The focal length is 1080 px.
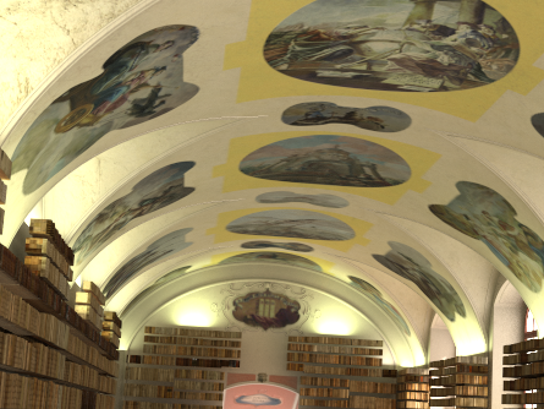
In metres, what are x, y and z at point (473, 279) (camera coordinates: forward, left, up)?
(29.49, -5.53, -2.06)

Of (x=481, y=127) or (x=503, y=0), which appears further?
(x=481, y=127)

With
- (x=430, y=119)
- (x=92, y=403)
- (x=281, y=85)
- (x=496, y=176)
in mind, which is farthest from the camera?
(x=92, y=403)

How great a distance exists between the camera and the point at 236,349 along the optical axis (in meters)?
38.8

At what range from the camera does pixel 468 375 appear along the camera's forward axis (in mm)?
29230

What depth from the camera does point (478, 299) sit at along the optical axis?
97.5 ft

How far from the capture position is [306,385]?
38.8 m

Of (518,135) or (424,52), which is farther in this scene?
(518,135)

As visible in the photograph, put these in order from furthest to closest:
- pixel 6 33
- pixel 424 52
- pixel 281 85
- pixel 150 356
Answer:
pixel 150 356 > pixel 281 85 > pixel 424 52 > pixel 6 33

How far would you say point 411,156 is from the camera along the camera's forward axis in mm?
22200

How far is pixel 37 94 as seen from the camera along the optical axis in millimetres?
13558

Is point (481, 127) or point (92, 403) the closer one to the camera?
point (481, 127)

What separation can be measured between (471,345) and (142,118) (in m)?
16.8

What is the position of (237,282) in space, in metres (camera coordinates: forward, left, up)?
(39.26, 1.23, -2.81)

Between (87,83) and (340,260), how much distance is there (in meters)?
22.3

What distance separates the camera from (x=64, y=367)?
67.9ft

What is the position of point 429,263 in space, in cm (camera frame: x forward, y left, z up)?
(3019, -442, -166)

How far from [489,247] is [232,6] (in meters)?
13.0

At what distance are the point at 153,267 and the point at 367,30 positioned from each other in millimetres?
21501

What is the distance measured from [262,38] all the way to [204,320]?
24.2 m

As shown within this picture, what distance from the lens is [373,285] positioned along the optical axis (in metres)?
37.4

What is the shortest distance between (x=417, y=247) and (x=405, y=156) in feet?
25.1

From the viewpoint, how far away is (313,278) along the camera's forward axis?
3950 centimetres
